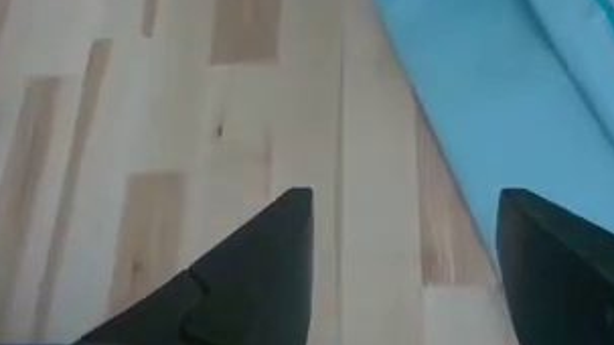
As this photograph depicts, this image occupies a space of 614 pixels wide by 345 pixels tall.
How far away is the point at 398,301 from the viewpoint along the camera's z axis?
354 millimetres

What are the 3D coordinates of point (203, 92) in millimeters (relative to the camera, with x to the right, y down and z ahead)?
(-66, -52, 426)

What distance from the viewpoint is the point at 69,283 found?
397 mm

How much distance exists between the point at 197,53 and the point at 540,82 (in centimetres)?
22.1

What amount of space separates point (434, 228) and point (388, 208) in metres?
0.028

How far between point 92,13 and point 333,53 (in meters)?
0.183

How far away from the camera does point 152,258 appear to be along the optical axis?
0.392 m

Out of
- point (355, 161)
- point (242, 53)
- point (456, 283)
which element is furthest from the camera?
point (242, 53)

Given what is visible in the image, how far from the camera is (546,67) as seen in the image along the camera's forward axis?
1.254 ft

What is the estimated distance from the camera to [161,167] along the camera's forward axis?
41.2cm

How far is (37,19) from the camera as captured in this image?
1.565 ft

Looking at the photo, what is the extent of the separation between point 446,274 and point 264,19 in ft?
0.676

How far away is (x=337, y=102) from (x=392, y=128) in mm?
39

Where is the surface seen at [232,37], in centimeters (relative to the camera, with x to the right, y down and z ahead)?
(-5.0, -9.1, 43.7)

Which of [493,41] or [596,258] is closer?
[596,258]

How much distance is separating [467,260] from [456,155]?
61mm

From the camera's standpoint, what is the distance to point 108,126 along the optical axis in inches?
16.96

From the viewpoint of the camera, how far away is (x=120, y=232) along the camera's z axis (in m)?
0.402

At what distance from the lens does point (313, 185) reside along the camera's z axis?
1.271ft

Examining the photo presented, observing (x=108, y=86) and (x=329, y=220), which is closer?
(x=329, y=220)

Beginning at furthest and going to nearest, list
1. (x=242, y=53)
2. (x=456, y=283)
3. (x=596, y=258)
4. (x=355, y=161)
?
(x=242, y=53), (x=355, y=161), (x=456, y=283), (x=596, y=258)

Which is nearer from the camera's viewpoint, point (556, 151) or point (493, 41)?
point (556, 151)

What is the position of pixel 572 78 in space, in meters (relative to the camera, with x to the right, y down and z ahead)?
(0.157, -0.056, 0.377)
